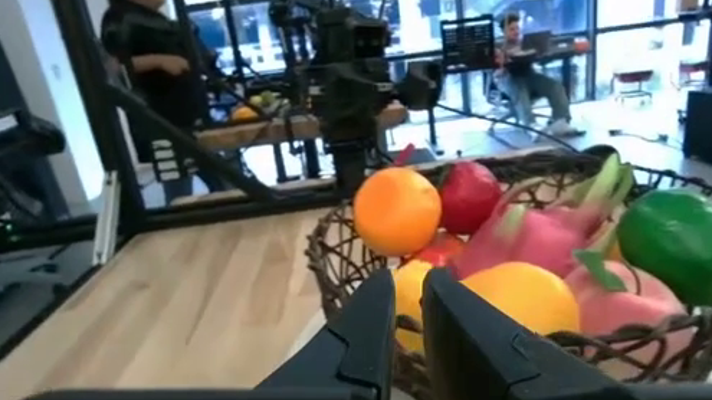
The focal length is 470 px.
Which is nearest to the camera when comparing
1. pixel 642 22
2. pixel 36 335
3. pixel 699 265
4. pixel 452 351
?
pixel 452 351

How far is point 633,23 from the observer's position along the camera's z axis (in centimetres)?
421.1

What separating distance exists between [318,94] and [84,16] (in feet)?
1.264

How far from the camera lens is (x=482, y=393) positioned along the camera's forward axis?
73mm

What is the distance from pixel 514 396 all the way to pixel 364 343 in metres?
0.023

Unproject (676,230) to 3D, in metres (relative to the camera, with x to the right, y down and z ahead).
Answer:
(0.196, 0.019, 0.277)

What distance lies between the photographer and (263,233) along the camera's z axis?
0.677m

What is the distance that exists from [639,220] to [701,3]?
4.892 metres

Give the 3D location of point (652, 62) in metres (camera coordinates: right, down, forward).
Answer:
(2.732, -1.264, 4.261)

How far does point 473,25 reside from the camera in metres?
4.066

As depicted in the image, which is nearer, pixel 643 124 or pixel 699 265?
pixel 699 265

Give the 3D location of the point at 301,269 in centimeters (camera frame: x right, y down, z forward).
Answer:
(-6.3, 8.2, 55.1)

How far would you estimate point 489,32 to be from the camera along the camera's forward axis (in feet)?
13.311

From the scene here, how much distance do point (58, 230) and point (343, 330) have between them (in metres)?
0.850

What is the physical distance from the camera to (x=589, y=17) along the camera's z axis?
424.5cm

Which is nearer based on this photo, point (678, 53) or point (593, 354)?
point (593, 354)

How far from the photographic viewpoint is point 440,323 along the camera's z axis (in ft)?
0.302

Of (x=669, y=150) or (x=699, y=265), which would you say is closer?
(x=699, y=265)

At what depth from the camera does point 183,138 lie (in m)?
0.775

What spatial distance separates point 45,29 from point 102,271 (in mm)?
3915

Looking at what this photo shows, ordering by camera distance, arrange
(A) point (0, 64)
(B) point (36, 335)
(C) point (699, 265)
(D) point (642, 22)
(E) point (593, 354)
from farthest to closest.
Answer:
(D) point (642, 22) → (A) point (0, 64) → (B) point (36, 335) → (C) point (699, 265) → (E) point (593, 354)

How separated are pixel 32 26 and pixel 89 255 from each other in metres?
3.731

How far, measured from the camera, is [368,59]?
58.8cm
